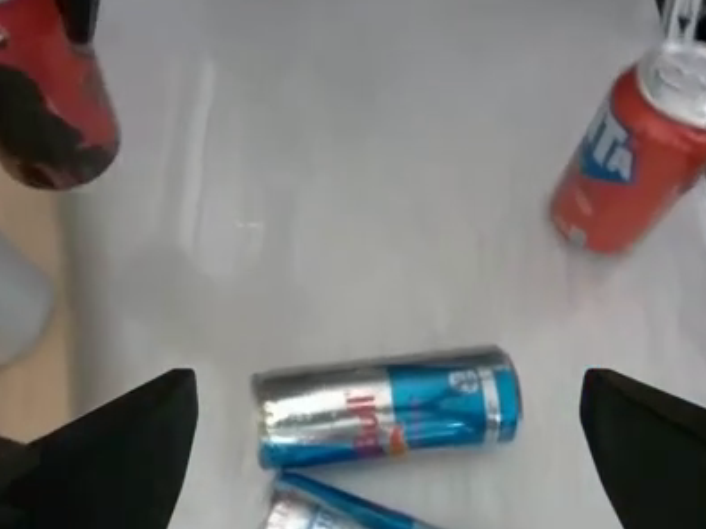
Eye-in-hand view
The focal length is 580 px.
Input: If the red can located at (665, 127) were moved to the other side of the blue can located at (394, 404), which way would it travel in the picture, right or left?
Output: left
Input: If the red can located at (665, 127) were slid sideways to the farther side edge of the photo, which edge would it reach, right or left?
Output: left
